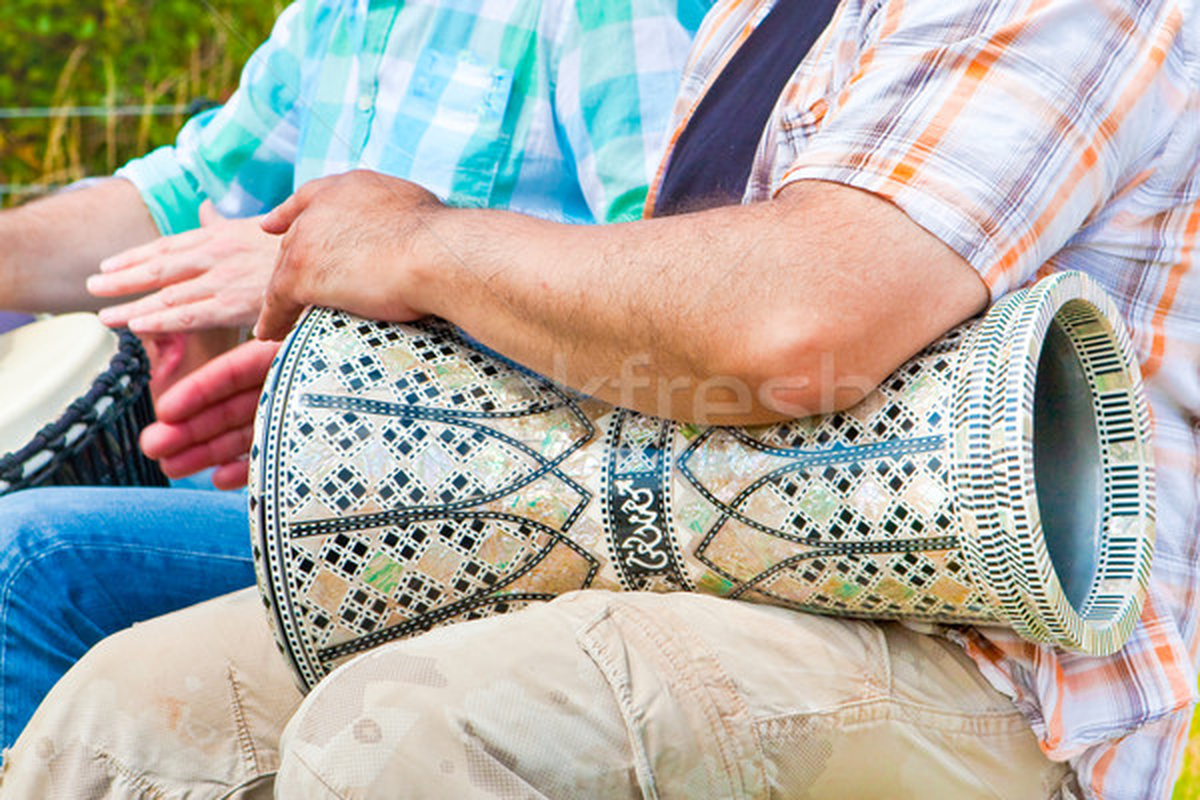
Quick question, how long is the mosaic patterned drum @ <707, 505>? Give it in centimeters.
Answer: 42.0 centimetres.
